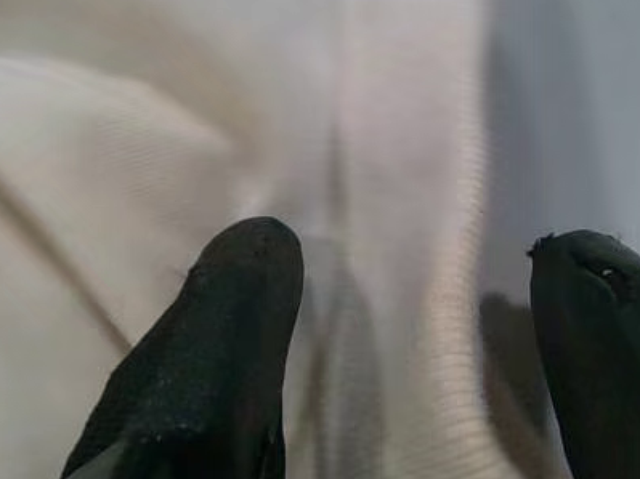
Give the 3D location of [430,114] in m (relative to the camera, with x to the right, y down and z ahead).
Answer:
(0.019, -0.022, 0.112)

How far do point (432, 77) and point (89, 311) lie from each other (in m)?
0.069

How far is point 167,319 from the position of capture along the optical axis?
75 mm

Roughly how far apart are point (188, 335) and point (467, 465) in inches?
1.50

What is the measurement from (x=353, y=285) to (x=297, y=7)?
2.17 inches

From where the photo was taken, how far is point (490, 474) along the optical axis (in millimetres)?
79

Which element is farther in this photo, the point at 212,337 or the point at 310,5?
the point at 310,5

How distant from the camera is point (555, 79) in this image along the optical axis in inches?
5.09

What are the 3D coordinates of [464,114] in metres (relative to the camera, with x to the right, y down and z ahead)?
(0.025, -0.022, 0.112)

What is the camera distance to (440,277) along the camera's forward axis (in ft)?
0.315

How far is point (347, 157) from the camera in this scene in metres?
0.112

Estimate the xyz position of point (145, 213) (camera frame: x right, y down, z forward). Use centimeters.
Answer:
(-2.8, -0.4, 10.5)

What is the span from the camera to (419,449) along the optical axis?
85mm

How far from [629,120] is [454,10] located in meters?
0.042

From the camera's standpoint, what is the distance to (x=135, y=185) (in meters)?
0.105

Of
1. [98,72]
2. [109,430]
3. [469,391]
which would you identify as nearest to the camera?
[109,430]

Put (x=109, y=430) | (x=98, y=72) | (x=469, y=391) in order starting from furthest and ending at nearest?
(x=98, y=72)
(x=469, y=391)
(x=109, y=430)

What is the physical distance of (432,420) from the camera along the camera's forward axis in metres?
0.085

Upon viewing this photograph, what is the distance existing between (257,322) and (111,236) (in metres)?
0.039

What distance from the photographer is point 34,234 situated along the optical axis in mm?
101

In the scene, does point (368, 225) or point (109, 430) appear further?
point (368, 225)

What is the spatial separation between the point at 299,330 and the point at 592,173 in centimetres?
6.4

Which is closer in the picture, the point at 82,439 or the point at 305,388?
the point at 82,439
